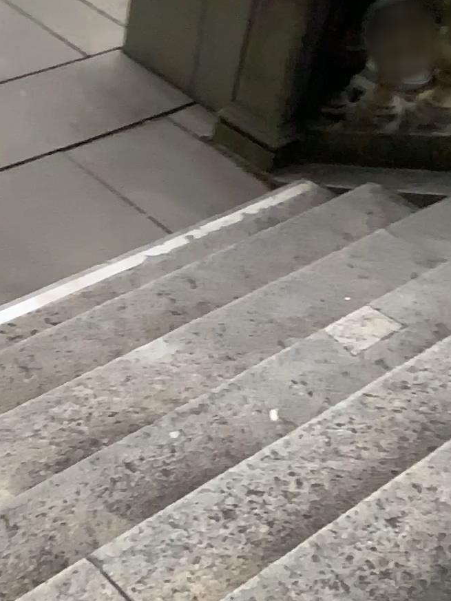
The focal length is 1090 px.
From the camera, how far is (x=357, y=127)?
4.90 m

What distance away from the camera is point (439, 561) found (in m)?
2.28

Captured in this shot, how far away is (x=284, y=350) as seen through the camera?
3348mm

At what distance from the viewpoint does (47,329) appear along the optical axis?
3.62 metres

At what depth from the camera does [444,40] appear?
4.50 m

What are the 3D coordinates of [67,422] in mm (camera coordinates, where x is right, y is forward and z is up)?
(-435, 2991, -337)

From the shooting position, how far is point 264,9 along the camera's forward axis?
15.7ft

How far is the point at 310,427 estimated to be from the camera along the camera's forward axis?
277 centimetres

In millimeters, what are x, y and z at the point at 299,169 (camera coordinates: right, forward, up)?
(325, 4912, 578)

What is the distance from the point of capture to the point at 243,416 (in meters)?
2.97

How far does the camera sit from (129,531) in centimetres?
244

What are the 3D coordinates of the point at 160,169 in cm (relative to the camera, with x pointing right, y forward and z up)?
(-29, 493, 59)
